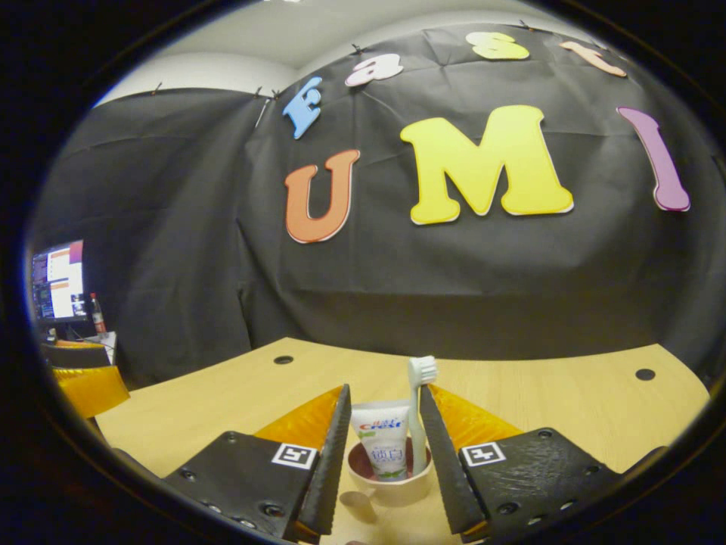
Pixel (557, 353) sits 37.0 cm from the camera.
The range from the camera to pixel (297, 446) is 6.7 cm.
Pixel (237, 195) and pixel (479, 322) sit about 104.5 cm from each other.
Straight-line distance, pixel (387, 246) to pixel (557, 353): 49.6 cm.
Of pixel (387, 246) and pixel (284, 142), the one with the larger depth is pixel (284, 142).
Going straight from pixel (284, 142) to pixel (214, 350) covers 100.1 cm.
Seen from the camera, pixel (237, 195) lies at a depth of 91.4 cm.
